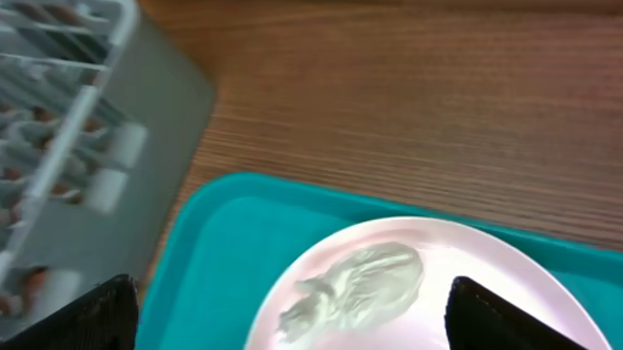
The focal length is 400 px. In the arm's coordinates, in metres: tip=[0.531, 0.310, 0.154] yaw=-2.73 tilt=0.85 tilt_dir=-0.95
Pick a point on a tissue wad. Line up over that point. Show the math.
Tissue wad: at (355, 289)
Going straight down, the gripper lands at: (347, 310)
Offset right in the image ~ 0.004 m
Offset up in the image ~ 0.010 m
Image right, in the arm's axes = (cos(yaw), sin(yaw)) = (cos(-2.73), sin(-2.73)) = (-0.916, -0.400)
Image up, in the arm's axes = (-sin(yaw), cos(yaw)) = (0.400, -0.916)
Move = offset right * image right + offset up * image up = 0.004 * (-0.916, -0.400) + 0.010 * (0.400, -0.916) = (0.000, -0.011) m
New position = tip + move = (0.531, 0.310) + (0.000, -0.011) = (0.531, 0.299) m
Length of the move = sqrt(0.000**2 + (-0.011)**2) = 0.011 m
Lined up before moving (within 0.02 m)? 0.011 < 0.02, so yes
